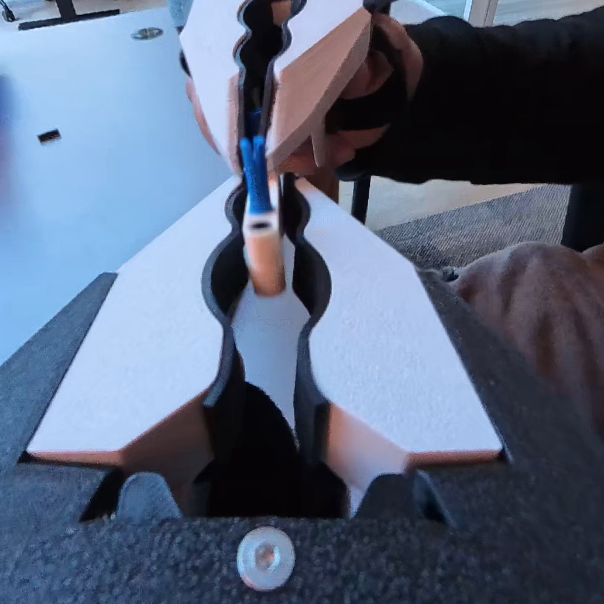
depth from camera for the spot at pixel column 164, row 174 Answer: About 31.1 centimeters
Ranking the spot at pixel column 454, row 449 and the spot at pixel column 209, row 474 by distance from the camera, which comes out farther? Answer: The spot at pixel column 209, row 474
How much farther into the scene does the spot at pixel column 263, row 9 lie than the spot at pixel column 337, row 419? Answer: About 8.0 centimeters
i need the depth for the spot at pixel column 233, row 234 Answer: About 10.5 centimeters
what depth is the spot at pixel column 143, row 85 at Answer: About 39.2 centimeters
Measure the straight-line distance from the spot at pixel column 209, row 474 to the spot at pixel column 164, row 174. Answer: About 20.5 centimeters
